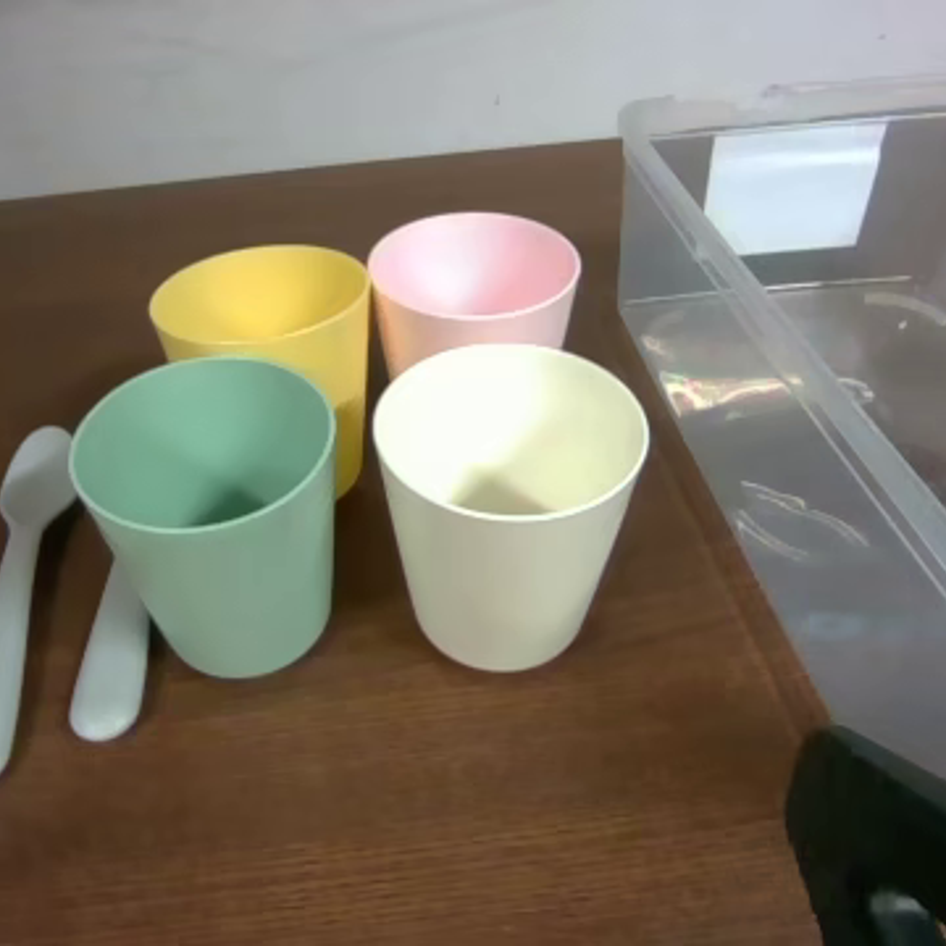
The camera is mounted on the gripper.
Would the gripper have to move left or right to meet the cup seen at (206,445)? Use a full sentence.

To center on the cup seen at (206,445), the arm must translate left.

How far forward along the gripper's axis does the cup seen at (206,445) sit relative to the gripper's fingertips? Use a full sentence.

Counting only the direction the gripper points, the cup seen at (206,445) is ahead of the jaw tips by 0.184 m.

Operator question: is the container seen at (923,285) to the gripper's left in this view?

no

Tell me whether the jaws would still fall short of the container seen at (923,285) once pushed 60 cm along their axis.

no

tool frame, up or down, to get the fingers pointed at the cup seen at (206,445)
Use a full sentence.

To aim directly at the cup seen at (206,445), the end effector must shift, in its own frame, down.

